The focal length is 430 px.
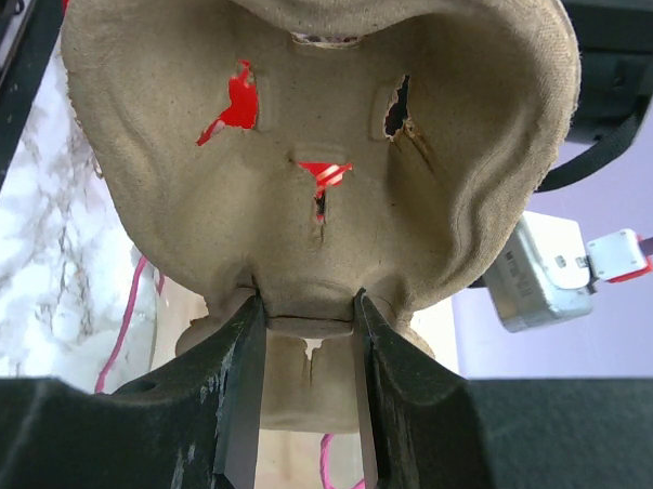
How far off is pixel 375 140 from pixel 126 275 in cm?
44.9

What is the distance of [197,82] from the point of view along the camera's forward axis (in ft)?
0.36

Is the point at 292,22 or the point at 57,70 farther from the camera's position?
the point at 57,70

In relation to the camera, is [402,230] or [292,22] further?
[402,230]

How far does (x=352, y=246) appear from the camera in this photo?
0.449 feet

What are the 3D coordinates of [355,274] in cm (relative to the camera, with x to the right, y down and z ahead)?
(0.9, 1.0, 13.6)

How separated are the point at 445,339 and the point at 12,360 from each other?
636 mm

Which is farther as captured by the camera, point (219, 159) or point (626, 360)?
point (626, 360)

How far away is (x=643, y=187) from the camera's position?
1.865 ft

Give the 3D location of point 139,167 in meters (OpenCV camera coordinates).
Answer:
(-0.044, -0.018, 0.100)

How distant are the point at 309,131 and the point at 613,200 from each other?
0.62 metres

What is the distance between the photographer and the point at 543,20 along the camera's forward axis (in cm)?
7.2

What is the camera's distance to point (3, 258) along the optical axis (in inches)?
17.12

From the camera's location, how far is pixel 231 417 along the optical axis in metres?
0.09

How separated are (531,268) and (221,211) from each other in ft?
0.40

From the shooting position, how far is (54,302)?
0.45 meters

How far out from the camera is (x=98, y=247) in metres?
0.49

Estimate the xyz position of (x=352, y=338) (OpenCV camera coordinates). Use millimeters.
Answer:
(9, 32, 145)

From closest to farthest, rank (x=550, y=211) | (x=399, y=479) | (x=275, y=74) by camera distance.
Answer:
(x=399, y=479)
(x=275, y=74)
(x=550, y=211)

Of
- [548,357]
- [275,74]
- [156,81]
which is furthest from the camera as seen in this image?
[548,357]

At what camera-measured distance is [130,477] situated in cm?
5.3

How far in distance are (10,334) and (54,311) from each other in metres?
0.04

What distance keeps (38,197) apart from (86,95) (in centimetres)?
47.3
